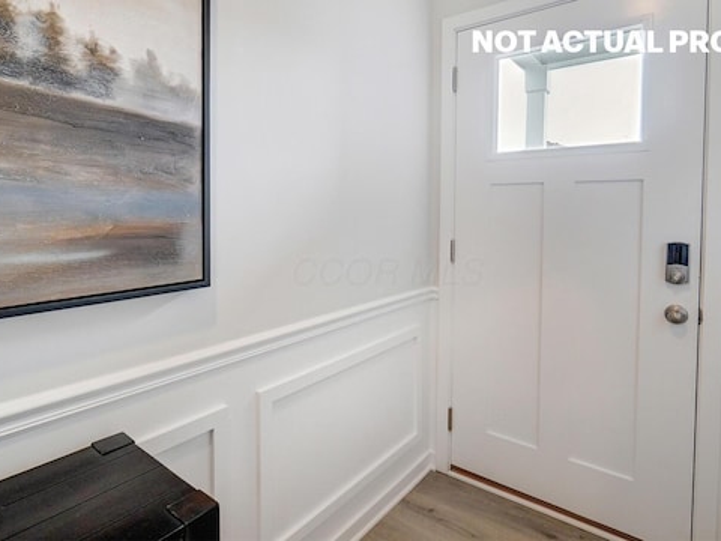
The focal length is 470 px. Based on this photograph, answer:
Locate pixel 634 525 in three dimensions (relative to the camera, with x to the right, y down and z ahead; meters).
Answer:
(1.04, 0.96, 1.73)

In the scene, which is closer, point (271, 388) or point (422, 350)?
point (271, 388)

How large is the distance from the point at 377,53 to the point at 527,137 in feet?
2.22

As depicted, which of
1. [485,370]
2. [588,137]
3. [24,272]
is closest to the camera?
[24,272]

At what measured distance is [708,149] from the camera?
149cm

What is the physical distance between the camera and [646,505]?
5.58 feet

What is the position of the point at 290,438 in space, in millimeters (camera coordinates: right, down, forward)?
(-219, 533, 1526)

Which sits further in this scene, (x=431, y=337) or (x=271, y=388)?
(x=431, y=337)

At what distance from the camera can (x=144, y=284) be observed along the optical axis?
1.09 meters

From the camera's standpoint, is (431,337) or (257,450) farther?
(431,337)

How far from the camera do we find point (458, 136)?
2.06 metres

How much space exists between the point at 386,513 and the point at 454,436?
18.6 inches

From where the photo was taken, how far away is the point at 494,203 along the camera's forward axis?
6.48 feet

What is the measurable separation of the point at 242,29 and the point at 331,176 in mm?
510

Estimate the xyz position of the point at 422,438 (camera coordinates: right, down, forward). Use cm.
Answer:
(29, 78, 220)

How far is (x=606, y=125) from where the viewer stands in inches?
66.5

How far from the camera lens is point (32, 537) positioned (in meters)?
0.74

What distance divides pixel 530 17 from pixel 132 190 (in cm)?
163

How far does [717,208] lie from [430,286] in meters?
1.11

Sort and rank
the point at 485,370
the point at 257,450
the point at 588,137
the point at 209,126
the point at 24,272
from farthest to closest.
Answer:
1. the point at 485,370
2. the point at 588,137
3. the point at 257,450
4. the point at 209,126
5. the point at 24,272

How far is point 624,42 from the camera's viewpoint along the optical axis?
164 cm

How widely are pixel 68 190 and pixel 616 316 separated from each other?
173 centimetres

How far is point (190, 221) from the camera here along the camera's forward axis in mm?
1162
